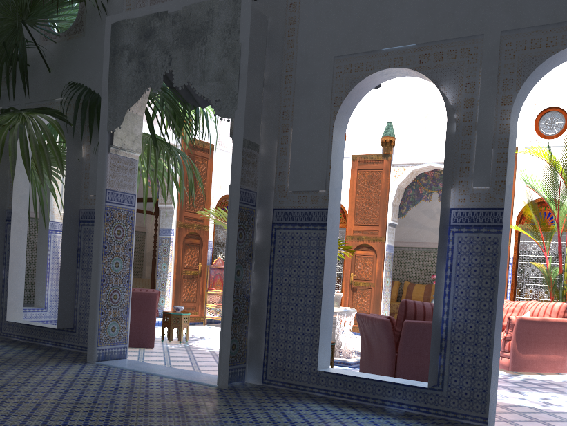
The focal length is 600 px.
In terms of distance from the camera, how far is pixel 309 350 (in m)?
3.55

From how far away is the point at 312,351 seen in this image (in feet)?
11.6

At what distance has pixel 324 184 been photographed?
11.9ft

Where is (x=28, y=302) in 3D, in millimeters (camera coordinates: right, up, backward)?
(-3950, -1389, -9347)

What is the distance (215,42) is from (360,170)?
197 inches

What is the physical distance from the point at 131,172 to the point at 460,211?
95.0 inches

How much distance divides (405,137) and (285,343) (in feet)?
17.5

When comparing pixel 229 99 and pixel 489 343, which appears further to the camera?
pixel 229 99

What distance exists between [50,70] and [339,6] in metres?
2.64

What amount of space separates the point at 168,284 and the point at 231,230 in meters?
4.68

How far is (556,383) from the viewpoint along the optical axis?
5.12 m

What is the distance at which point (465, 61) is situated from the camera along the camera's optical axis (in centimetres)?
326

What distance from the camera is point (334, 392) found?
3.42 meters

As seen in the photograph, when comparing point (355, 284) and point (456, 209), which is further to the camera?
point (355, 284)

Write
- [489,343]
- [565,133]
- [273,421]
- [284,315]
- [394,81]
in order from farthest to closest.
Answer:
[394,81], [565,133], [284,315], [489,343], [273,421]

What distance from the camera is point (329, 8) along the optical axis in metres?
3.75

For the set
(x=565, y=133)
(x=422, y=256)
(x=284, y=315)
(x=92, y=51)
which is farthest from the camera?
(x=422, y=256)

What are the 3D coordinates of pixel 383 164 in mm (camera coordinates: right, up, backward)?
(1375, 645, -8434)

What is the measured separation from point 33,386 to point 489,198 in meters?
2.64

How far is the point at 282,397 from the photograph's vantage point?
3.34m

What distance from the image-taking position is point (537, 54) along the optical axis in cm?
307

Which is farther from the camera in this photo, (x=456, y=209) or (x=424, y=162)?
(x=424, y=162)

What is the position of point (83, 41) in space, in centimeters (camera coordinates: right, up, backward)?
(-155, 131, -495)
